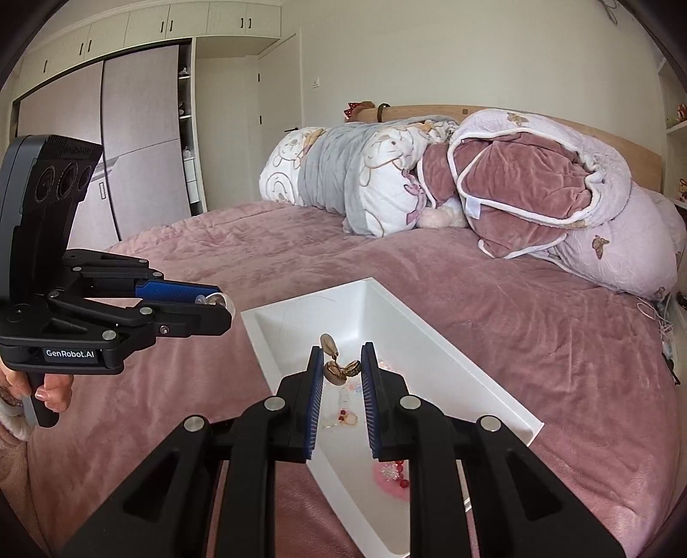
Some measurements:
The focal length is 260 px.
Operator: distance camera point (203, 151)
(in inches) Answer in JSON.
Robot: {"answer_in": 86.7}
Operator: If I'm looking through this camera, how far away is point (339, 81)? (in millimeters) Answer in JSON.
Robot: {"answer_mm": 1516}
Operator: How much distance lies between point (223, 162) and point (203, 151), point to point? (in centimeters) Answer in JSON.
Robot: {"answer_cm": 27.1}
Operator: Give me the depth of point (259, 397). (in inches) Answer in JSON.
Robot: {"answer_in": 11.8}
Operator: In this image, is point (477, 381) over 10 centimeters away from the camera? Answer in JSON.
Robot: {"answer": true}
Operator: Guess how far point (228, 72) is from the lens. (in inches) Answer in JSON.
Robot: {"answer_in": 77.2}
